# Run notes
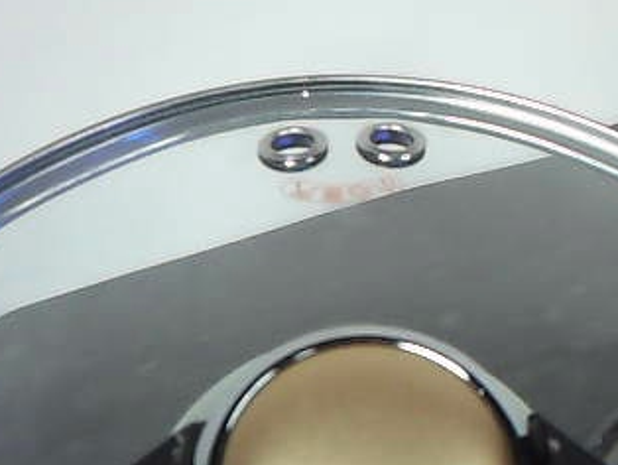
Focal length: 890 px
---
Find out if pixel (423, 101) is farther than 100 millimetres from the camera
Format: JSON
{"value": true}

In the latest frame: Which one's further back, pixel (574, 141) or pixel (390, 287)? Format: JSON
{"value": "pixel (390, 287)"}

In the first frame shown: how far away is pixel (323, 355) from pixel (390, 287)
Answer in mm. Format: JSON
{"value_mm": 647}

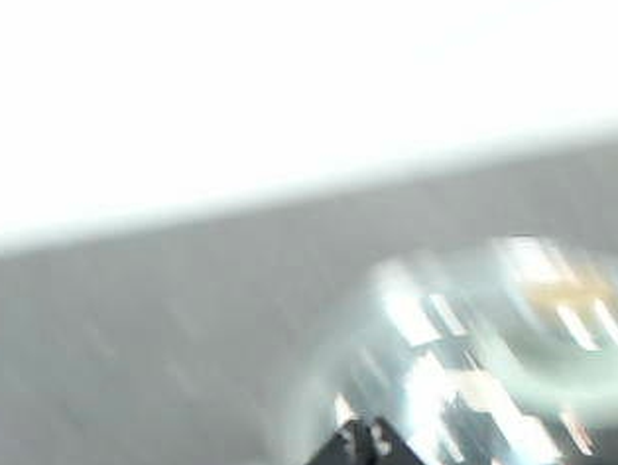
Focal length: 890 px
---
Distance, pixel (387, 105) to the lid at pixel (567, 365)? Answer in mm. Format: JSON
{"value_mm": 623}

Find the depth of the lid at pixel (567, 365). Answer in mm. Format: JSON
{"value_mm": 320}

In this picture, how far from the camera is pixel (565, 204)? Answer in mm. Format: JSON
{"value_mm": 805}

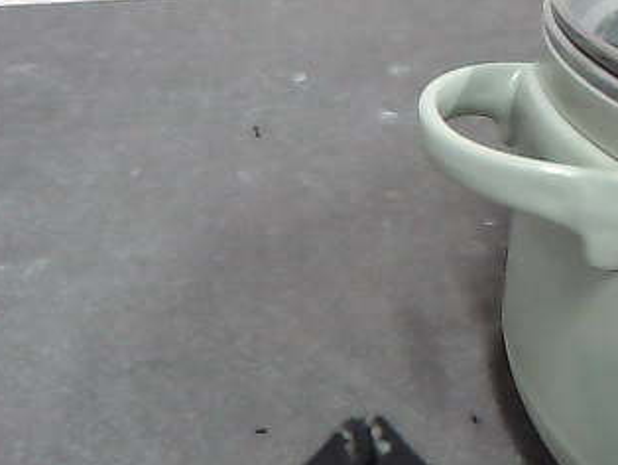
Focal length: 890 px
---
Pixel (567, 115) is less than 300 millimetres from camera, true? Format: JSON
{"value": true}

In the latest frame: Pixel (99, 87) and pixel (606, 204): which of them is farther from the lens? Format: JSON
{"value": "pixel (99, 87)"}

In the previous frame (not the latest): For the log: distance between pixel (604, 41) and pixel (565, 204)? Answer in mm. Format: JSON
{"value_mm": 262}

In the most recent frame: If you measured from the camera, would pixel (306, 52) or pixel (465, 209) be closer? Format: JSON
{"value": "pixel (465, 209)"}

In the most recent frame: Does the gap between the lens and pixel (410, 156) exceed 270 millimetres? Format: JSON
{"value": true}

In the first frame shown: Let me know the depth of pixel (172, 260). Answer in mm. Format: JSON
{"value_mm": 887}

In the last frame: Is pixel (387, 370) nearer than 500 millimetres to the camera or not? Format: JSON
{"value": true}

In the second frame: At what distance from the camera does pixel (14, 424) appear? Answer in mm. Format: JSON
{"value_mm": 589}

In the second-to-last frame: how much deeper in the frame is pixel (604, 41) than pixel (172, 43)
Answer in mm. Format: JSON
{"value_mm": 157}

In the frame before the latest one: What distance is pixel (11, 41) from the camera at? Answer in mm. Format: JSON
{"value_mm": 770}

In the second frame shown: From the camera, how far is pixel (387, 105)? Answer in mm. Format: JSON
{"value_mm": 916}

